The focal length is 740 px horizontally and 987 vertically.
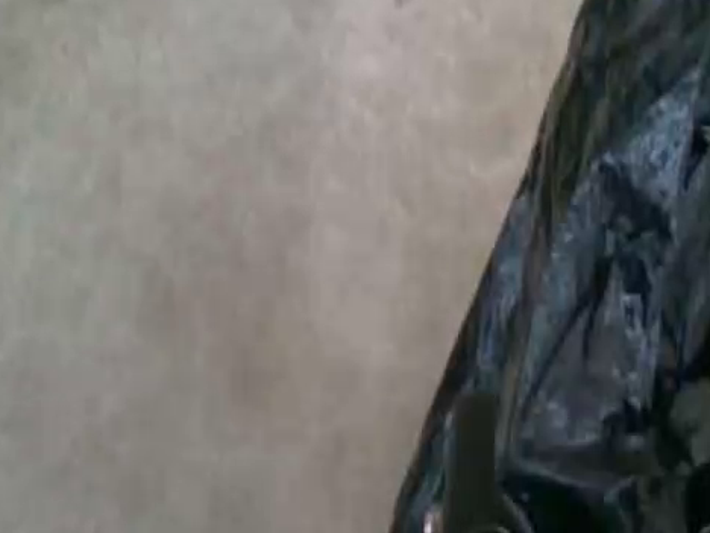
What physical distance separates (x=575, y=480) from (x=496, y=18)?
18.96 inches

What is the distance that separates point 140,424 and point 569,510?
35.1 centimetres

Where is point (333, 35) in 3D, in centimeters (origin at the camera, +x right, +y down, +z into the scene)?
(-1.2, -11.3, 51.7)

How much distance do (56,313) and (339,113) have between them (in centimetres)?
18.5

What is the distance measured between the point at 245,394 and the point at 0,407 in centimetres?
11.7

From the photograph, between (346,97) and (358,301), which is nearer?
(358,301)

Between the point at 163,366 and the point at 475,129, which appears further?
the point at 475,129

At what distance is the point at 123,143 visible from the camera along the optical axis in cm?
47.0

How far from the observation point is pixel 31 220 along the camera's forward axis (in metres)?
0.447

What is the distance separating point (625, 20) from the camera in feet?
0.360

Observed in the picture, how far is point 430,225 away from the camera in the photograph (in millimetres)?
471

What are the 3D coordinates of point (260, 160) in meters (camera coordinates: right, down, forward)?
(-0.054, -0.047, 0.476)

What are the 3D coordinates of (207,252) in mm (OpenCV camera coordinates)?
(-81, -5, 450)

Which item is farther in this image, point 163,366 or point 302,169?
point 302,169

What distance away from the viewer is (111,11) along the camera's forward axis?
50.2 cm

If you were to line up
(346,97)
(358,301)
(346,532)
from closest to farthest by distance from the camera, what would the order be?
(346,532) → (358,301) → (346,97)

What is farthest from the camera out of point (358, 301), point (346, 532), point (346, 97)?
point (346, 97)

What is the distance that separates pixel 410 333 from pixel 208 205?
129mm

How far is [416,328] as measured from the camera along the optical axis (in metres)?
0.445

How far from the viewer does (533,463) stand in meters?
0.094

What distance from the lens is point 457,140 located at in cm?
49.7

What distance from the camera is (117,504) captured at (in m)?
0.394

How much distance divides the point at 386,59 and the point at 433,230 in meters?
0.100
